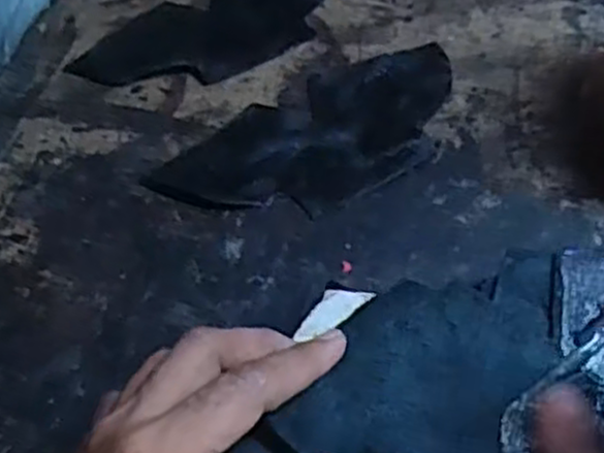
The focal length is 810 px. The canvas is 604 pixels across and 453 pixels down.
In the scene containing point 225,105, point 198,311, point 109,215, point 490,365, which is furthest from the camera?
point 225,105

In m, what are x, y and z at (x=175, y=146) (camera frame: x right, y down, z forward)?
(-0.072, -0.046, 0.458)

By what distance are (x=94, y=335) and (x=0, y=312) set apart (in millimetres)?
50

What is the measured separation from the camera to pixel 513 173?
1.442ft

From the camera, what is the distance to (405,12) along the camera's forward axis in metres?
0.53

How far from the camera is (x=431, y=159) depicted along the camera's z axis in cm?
44.6

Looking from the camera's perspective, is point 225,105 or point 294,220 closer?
point 294,220

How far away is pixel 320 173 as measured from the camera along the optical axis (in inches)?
17.31

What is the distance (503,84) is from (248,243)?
18.7 centimetres

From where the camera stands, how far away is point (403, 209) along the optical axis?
1.386 feet

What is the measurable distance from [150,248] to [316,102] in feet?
0.45

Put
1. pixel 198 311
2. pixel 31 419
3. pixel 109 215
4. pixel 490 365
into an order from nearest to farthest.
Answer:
1. pixel 490 365
2. pixel 31 419
3. pixel 198 311
4. pixel 109 215

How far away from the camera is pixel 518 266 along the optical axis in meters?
0.31

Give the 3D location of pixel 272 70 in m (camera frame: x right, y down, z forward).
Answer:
(-0.018, -0.096, 0.498)

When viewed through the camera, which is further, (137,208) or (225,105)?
(225,105)

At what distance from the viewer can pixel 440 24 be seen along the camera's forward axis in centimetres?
52.4

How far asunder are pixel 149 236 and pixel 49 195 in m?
0.07

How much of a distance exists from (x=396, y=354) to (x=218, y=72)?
0.27 metres

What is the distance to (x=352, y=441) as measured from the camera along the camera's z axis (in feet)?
0.87

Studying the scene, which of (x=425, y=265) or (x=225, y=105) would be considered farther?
(x=225, y=105)

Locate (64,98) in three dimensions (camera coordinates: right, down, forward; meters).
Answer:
(-0.145, -0.078, 0.489)

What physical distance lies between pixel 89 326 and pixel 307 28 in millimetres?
247

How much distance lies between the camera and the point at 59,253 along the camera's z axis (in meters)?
0.41
